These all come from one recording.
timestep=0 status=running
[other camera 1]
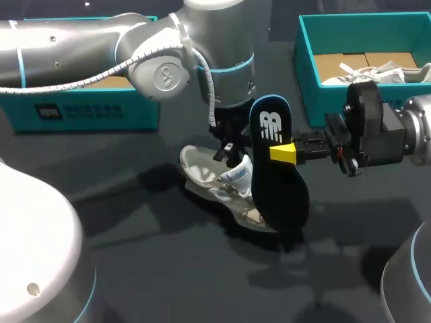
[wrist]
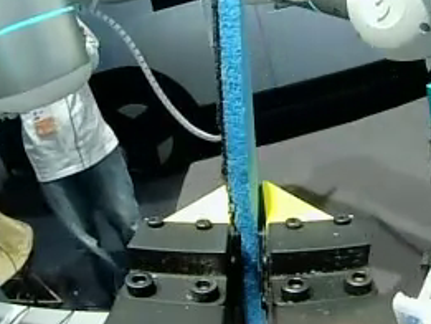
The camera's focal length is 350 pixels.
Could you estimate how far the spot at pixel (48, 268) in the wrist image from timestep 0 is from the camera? 223.3 cm
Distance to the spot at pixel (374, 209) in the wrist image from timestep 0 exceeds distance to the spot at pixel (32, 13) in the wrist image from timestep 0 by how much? 29.1 cm
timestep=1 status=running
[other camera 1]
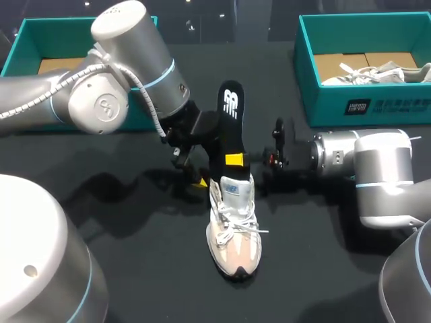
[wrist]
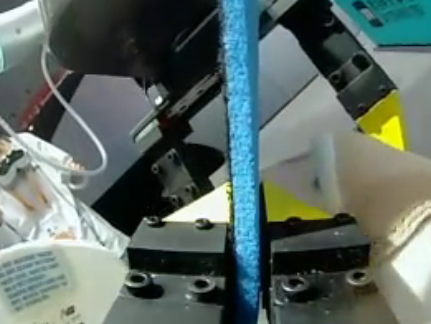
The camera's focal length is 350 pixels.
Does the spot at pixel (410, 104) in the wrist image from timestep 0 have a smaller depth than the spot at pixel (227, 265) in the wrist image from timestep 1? Nope
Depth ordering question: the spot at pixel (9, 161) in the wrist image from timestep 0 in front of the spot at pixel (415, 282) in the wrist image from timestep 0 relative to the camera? Nope
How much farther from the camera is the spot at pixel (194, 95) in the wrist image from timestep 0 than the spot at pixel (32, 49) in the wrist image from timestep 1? 214.1 cm
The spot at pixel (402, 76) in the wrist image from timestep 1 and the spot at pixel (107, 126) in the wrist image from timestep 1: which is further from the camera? The spot at pixel (107, 126) in the wrist image from timestep 1
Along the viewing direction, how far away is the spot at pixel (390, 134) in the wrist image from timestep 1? 12.4 cm
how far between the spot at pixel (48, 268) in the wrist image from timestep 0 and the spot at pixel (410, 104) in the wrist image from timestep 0 238.8 cm
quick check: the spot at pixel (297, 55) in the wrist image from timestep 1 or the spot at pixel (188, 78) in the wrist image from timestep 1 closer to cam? The spot at pixel (188, 78) in the wrist image from timestep 1
